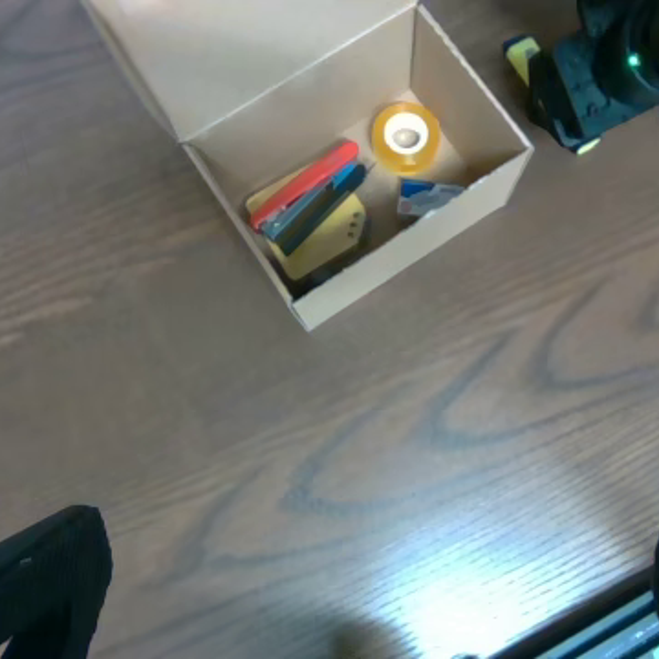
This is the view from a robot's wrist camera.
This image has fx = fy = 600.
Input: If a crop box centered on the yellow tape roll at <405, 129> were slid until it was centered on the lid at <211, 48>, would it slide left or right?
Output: left
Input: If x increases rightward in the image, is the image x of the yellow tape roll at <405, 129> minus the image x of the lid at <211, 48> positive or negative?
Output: positive
